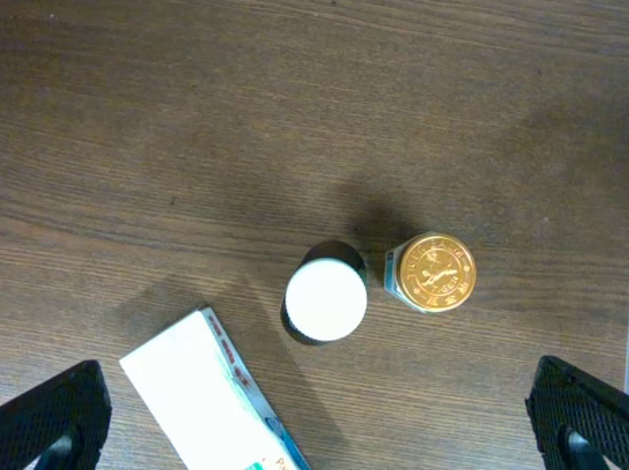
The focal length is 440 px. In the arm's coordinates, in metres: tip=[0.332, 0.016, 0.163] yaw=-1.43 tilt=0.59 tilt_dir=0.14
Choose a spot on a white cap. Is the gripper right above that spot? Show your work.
White cap: at (326, 289)
Spot straight below the gripper: (320, 343)
Error right in the picture: about 0.002 m
Error up in the picture: about 0.020 m
Picture right, in the arm's axes = (cos(yaw), sin(yaw)) = (cos(-1.43), sin(-1.43)) = (0.140, -0.990)
Picture up, in the arm's axes = (-sin(yaw), cos(yaw)) = (0.990, 0.140)
Move = error right * picture right + error up * picture up = 0.002 * (0.140, -0.990) + 0.020 * (0.990, 0.140) = (0.020, 0.001) m
Goal = tip + move = (0.332, 0.016) + (0.020, 0.001) = (0.352, 0.017) m
Length of the move = sqrt(0.020^2 + 0.001^2) = 0.02002 m
Lined up (within 0.02 m)? 0.02002 >= 0.02, so no
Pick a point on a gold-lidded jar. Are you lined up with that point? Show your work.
Gold-lidded jar: at (432, 272)
Spot straight below the gripper: (320, 343)
Error right in the picture: about 0.056 m
Error up in the picture: about 0.029 m
Picture right, in the arm's axes = (cos(yaw), sin(yaw)) = (cos(-1.43), sin(-1.43)) = (0.140, -0.990)
Picture up, in the arm's axes = (-sin(yaw), cos(yaw)) = (0.990, 0.140)
Move = error right * picture right + error up * picture up = 0.056 * (0.140, -0.990) + 0.029 * (0.990, 0.140) = (0.037, -0.051) m
Goal = tip + move = (0.332, 0.016) + (0.037, -0.051) = (0.369, -0.035) m
Length of the move = sqrt(0.037^2 + (-0.051)^2) = 0.063 m
Lined up (within 0.02 m)? 0.063 >= 0.02, so no
